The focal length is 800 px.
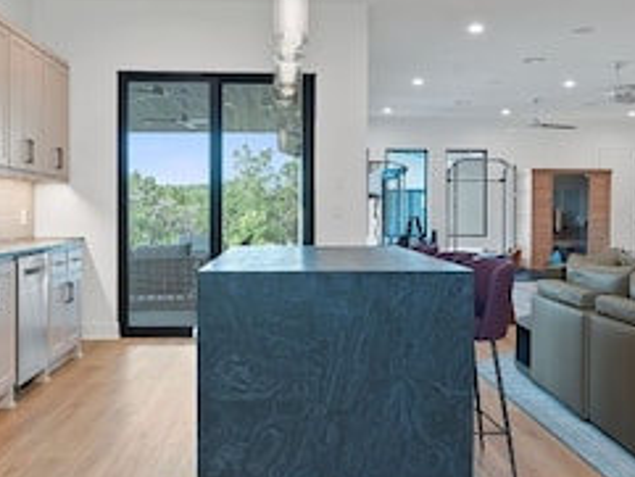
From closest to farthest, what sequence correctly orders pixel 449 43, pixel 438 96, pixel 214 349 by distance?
pixel 214 349 → pixel 449 43 → pixel 438 96

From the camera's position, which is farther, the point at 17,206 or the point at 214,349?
the point at 17,206

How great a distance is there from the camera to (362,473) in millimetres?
3259

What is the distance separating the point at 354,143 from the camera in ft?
23.4

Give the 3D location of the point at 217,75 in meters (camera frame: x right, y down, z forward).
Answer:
(-0.89, -1.47, 7.17)

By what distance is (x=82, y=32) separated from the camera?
7.11 meters

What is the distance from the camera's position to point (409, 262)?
374 centimetres

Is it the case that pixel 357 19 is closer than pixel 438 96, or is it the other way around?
pixel 357 19

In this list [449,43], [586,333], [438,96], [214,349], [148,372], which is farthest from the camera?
[438,96]

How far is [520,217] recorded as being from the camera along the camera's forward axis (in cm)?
1503

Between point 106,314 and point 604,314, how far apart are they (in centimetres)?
454

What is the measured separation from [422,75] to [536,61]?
5.17 ft

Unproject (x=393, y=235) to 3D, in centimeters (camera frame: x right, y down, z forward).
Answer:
(144, -6, 1493)

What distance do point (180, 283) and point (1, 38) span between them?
274 cm

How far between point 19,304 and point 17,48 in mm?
1955

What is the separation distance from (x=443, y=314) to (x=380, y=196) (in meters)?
11.7

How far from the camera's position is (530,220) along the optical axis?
587 inches

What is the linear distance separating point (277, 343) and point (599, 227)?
43.1 ft

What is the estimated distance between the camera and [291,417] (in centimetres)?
323

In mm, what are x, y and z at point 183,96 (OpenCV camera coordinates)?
(-1207, -1287, 7205)

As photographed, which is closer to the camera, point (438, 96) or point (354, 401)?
point (354, 401)

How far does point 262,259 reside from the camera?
3803 millimetres

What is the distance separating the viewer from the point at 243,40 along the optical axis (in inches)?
282
